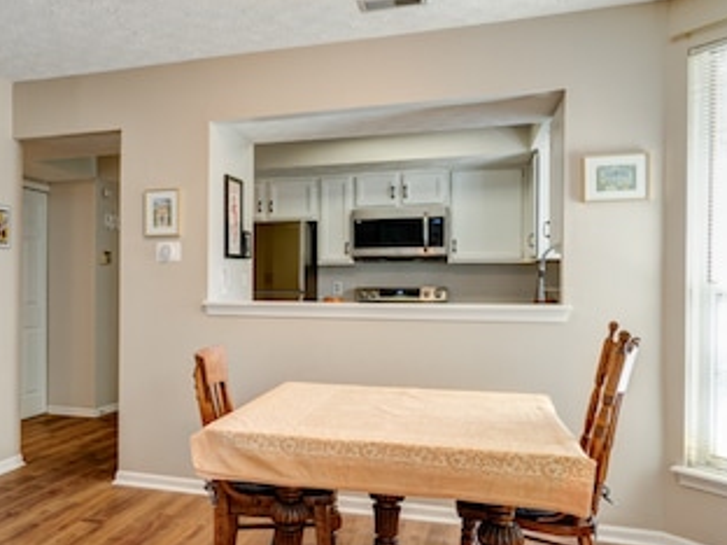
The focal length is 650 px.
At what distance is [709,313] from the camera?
330 cm

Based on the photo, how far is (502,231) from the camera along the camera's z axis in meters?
5.66

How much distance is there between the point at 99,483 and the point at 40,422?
192 cm

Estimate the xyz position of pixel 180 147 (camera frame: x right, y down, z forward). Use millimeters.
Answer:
(-1112, -748, 3756)

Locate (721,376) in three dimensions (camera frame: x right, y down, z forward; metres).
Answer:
(1.50, 0.46, 3.27)

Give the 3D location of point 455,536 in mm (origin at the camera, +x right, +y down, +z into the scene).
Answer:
(409, 1297, 3329)

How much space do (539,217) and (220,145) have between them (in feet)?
7.31

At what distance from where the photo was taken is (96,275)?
5539mm

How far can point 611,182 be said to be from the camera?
3425mm

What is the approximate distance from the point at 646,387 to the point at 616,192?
94 cm

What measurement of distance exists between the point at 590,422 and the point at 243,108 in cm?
242

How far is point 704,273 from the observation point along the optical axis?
10.9ft

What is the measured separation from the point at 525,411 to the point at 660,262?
125 centimetres

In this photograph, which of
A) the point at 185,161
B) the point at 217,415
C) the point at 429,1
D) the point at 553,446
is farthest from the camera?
the point at 185,161

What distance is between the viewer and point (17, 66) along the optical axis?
358cm

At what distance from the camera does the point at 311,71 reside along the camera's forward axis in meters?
3.66

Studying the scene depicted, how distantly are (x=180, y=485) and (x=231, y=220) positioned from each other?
165cm

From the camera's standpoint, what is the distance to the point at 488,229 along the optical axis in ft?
18.6

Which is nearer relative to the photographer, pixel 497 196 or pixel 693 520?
pixel 693 520

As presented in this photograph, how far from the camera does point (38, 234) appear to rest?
546 centimetres

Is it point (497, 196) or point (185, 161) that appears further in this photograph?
point (497, 196)

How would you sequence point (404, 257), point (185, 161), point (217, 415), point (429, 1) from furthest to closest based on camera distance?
point (404, 257) > point (185, 161) > point (429, 1) > point (217, 415)
